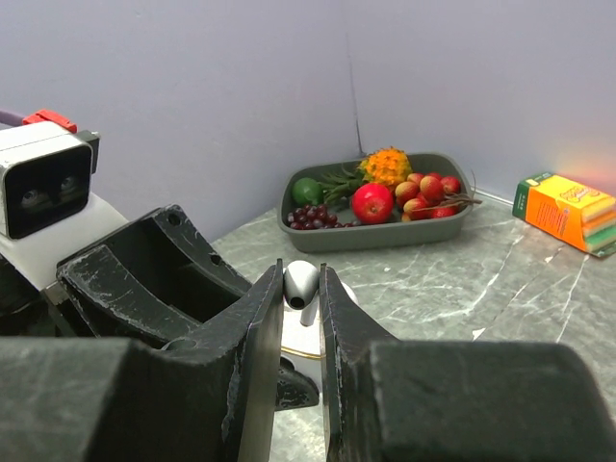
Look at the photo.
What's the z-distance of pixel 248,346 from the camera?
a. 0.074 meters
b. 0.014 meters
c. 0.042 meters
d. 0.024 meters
a
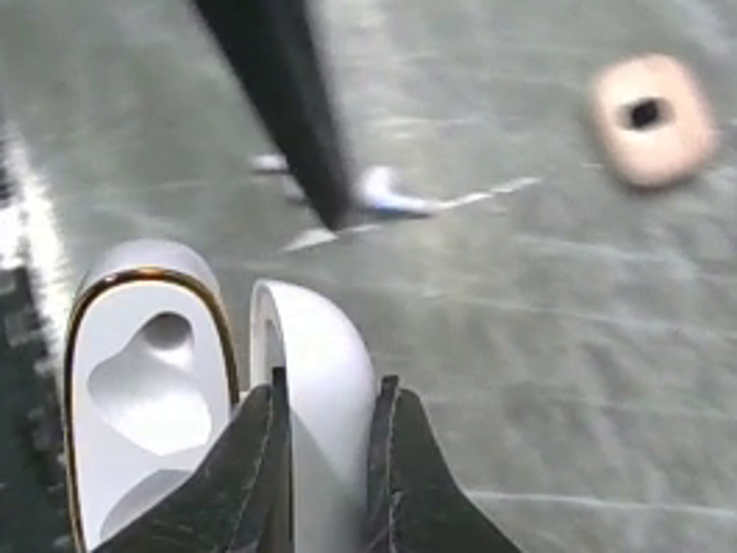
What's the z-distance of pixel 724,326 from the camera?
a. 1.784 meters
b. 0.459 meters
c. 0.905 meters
b
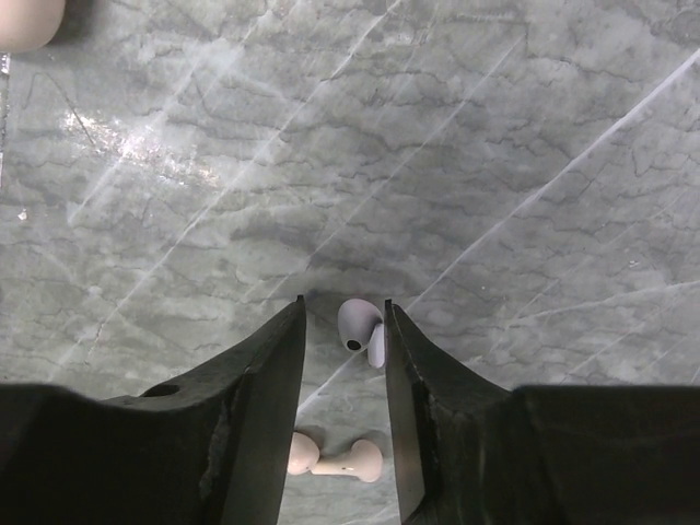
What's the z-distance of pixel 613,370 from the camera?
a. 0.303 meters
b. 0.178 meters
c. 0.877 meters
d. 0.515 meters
b
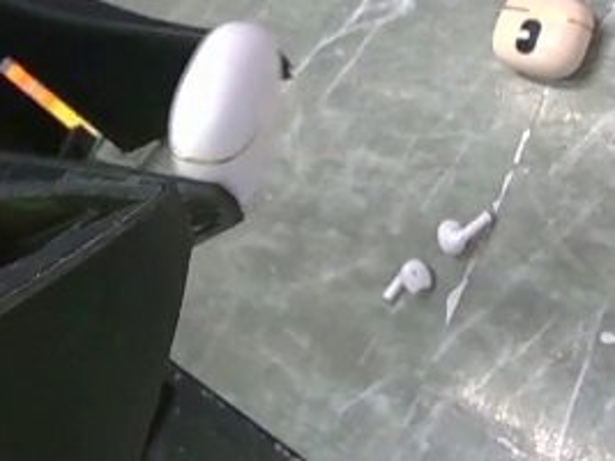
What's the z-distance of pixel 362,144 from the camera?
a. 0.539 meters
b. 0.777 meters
a
